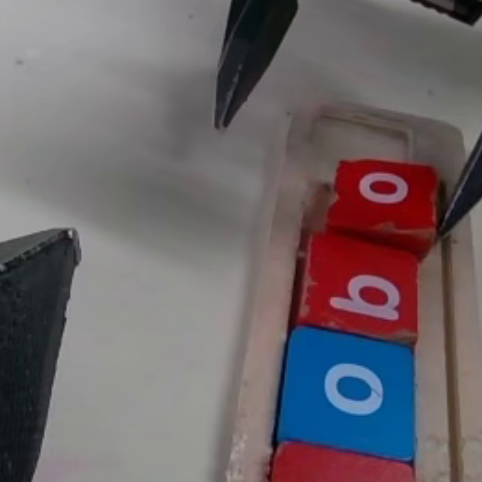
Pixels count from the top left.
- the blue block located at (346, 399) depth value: 171 mm.
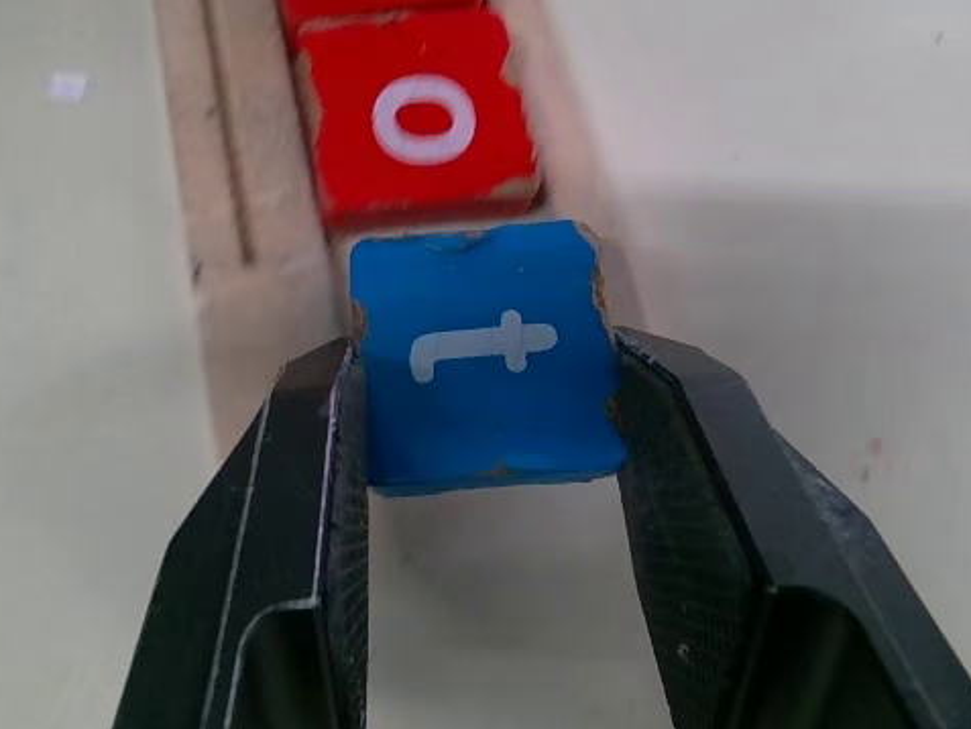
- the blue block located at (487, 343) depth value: 95 mm.
